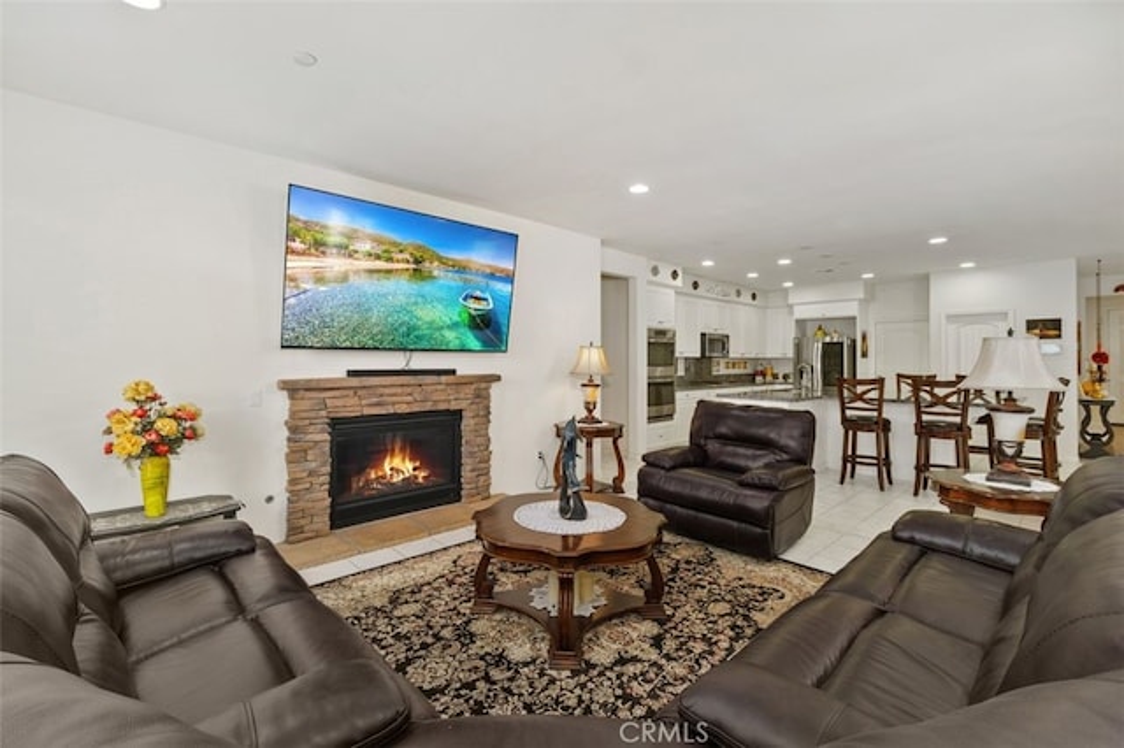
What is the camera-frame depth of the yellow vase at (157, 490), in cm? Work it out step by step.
Edge pixels: (154, 455), (156, 518)
True size across the view ≈ 32.5 cm
Apparent size = √((156 − 154)² + (518 − 455)²) = 63 px
Focal length ≈ 500 px
Distance from the camera = focal length × true size / apparent size = 500 × 32.5 / 63 = 257.9 cm
